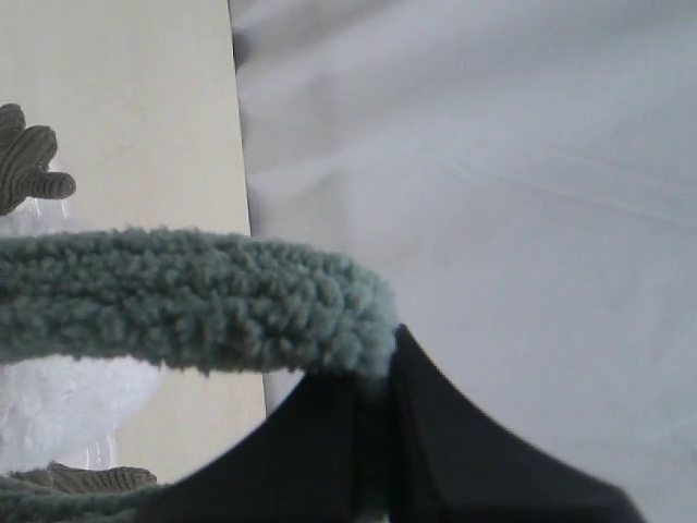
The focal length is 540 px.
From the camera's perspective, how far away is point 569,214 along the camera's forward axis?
441 mm

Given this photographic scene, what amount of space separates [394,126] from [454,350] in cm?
21.8

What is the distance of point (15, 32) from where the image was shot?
39.6 cm

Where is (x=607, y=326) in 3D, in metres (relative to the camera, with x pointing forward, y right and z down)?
(0.427, 0.204, 0.068)

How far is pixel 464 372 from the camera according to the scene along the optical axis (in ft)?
1.579

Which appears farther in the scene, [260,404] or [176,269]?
[260,404]

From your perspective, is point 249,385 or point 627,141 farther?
point 249,385

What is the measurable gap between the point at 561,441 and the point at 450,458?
435 millimetres

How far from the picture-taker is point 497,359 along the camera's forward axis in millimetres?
467

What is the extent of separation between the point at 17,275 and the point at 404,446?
2.89 inches

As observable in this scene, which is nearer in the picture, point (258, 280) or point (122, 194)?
point (258, 280)

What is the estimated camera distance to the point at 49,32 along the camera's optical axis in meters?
0.420

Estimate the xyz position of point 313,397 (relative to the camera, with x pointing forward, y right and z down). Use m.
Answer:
(0.085, -0.005, 0.025)

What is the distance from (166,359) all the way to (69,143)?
1.278ft

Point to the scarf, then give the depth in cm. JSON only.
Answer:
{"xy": [197, 300], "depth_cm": 9.3}

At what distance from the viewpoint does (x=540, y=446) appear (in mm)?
452

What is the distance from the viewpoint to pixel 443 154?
0.494 m

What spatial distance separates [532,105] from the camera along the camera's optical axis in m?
0.455
